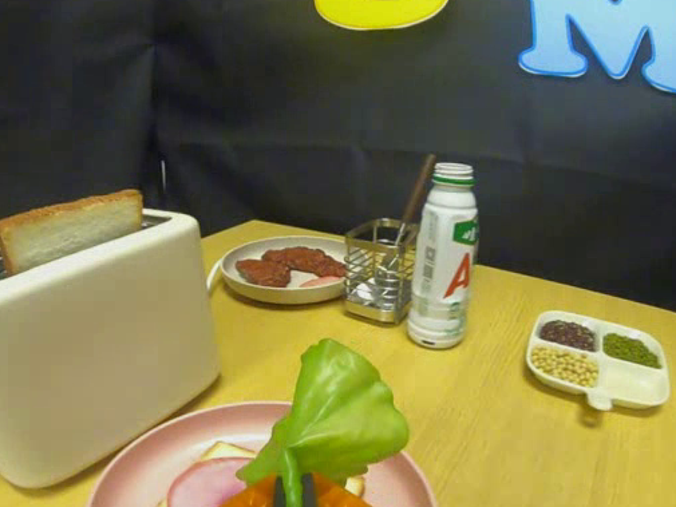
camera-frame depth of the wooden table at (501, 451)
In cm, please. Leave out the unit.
29.4
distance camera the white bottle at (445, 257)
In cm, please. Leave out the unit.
41.4
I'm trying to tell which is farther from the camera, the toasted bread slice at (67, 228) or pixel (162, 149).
pixel (162, 149)
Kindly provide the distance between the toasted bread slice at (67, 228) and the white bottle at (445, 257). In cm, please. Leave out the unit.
32.4
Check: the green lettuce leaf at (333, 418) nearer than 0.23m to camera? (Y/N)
Y
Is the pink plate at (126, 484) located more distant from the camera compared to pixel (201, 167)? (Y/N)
N
